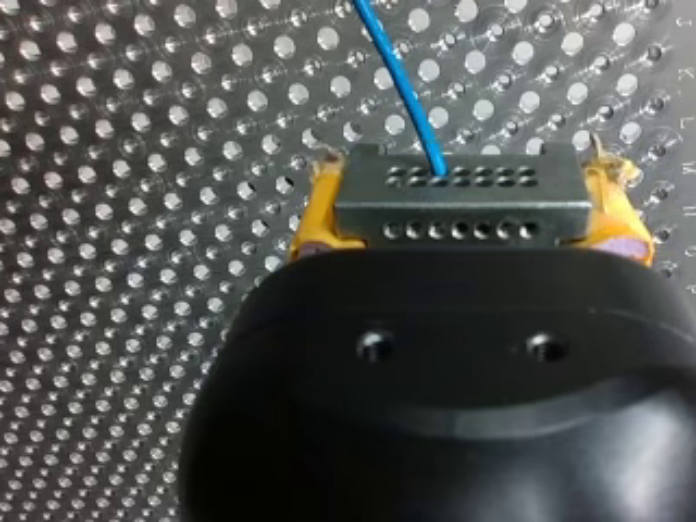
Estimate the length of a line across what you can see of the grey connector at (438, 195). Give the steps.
Actual size ≈ 4.7 cm
Edge pixels: (336, 195), (588, 195)
Size in pixels = 588 - 336 = 252 px
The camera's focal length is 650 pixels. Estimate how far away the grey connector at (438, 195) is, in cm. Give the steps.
Distance = focal length · actual size / size in pixels = 650 · 4.7 / 252 = 12.1 cm
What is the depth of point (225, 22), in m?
0.283
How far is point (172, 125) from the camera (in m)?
0.308
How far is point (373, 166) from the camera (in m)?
0.132
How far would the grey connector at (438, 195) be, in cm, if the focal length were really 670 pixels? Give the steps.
Distance = focal length · actual size / size in pixels = 670 · 4.7 / 252 = 12.5 cm
